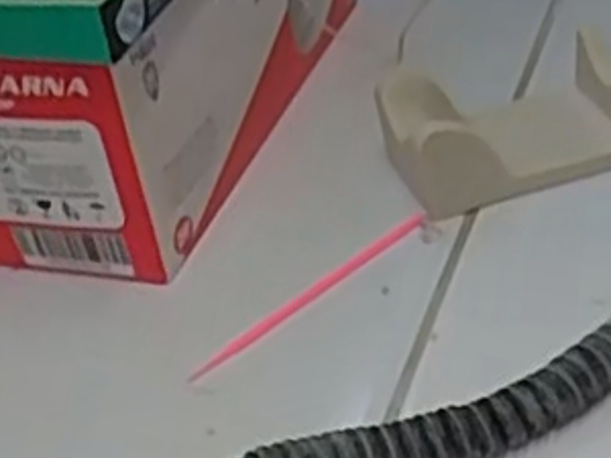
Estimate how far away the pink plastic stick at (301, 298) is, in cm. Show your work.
Endpoints: (190, 379), (423, 216)
Actual span: about 8.9 cm
Span in the image = sqrt((423 - 190)^2 + (379 - 216)^2) = 284 px
Focal length: about 1240 px
Distance = focal length * actual span / span in the image = 1240 * 8.9 / 284 = 38.9 cm
